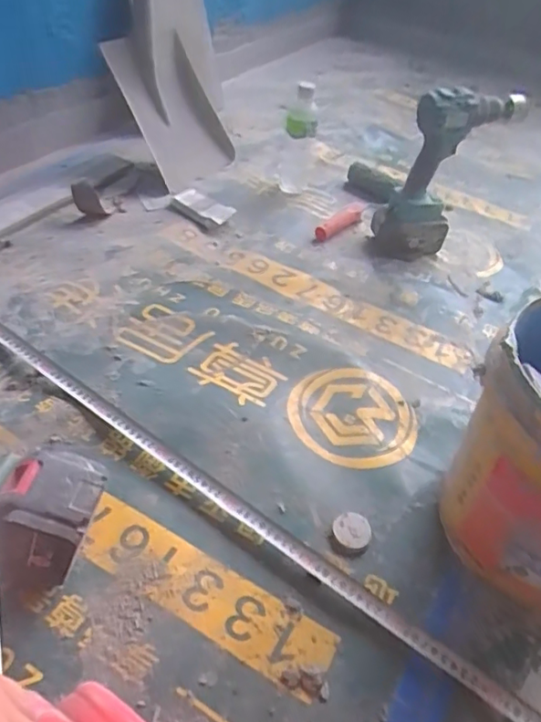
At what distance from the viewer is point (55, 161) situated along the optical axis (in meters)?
1.091

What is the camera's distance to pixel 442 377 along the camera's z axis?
79.0 centimetres

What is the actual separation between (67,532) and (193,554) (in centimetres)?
14.8

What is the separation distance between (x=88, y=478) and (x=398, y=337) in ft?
1.688

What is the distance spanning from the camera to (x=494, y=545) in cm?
54.1

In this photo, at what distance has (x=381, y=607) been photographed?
539 millimetres

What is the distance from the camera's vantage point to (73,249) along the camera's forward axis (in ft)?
2.956

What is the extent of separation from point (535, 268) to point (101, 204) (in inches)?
32.01

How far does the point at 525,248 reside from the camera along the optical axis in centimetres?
110.1

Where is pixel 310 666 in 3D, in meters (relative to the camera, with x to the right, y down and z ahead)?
(0.036, 0.273, 0.500)

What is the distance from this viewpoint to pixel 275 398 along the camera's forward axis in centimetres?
72.9

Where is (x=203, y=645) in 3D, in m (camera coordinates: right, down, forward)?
(-0.060, 0.256, 0.505)

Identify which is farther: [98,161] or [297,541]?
[98,161]

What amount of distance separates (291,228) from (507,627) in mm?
770

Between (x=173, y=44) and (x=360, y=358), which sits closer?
(x=360, y=358)

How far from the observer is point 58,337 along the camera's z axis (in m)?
0.767

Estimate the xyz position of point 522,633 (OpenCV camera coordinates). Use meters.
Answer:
(0.243, 0.263, 0.538)

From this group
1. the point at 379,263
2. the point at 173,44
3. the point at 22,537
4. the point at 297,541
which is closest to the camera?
the point at 22,537

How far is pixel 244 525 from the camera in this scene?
0.594 metres

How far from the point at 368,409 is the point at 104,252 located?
49.2 centimetres

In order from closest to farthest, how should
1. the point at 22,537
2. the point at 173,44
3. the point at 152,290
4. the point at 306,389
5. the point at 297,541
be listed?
1. the point at 22,537
2. the point at 297,541
3. the point at 306,389
4. the point at 152,290
5. the point at 173,44

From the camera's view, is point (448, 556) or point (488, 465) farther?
point (448, 556)

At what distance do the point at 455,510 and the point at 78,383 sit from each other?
462 mm
